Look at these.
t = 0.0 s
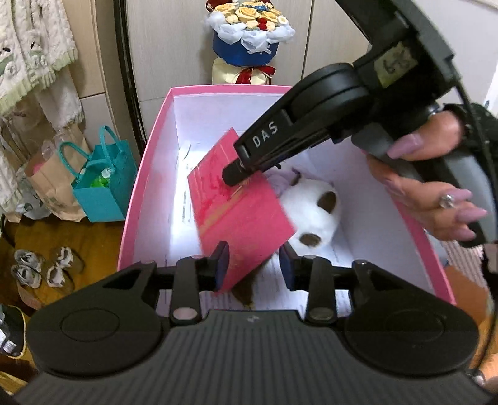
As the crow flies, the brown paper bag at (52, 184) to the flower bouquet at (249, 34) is eighty-six centimetres.
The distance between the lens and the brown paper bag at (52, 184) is sixty-five centimetres.
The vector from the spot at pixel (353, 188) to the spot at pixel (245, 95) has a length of seventeen centimetres.
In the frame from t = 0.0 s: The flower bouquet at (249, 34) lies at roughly fifty-one centimetres from the camera.
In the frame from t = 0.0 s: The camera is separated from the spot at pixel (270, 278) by twenty-two centimetres.
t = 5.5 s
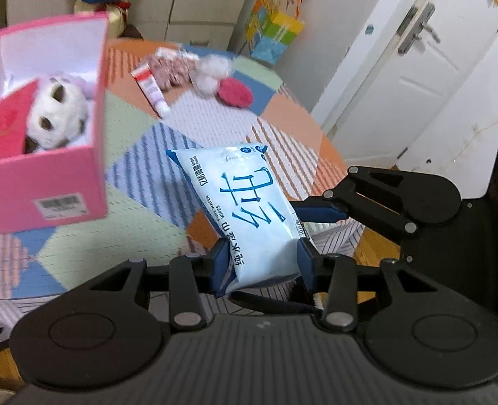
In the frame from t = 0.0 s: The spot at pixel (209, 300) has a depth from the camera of twenty centimetres.
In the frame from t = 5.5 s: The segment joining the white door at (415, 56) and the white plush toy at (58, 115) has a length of one hundred two centimetres.
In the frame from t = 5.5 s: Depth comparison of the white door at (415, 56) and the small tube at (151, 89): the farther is the white door.
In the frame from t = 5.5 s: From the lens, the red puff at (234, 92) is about thirty-eight centimetres away.
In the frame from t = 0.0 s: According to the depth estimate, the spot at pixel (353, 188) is twenty-four centimetres from the camera.
